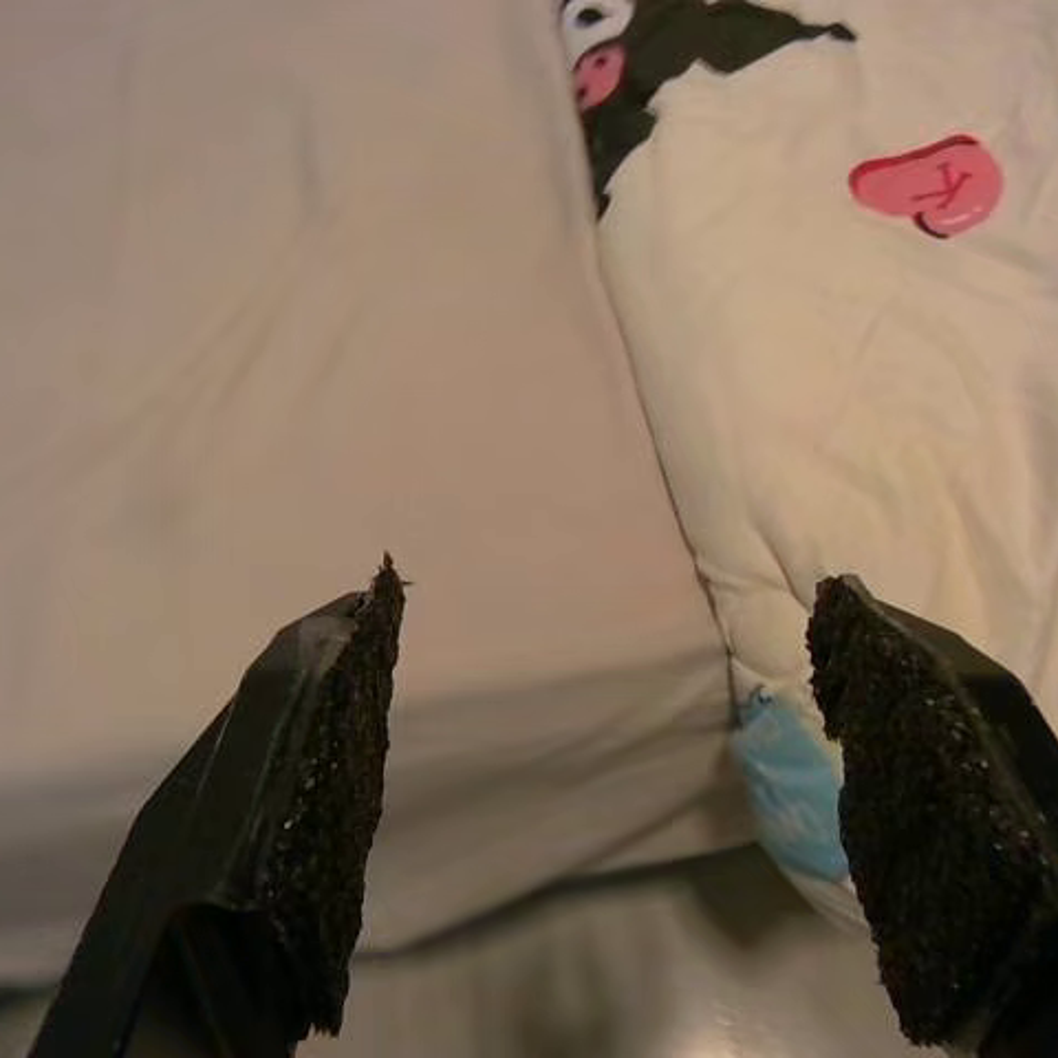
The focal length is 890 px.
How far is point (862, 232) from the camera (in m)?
0.429
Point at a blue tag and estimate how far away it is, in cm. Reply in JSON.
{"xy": [787, 770], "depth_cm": 35.6}
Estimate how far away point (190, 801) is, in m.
0.074
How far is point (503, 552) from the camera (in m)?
0.417
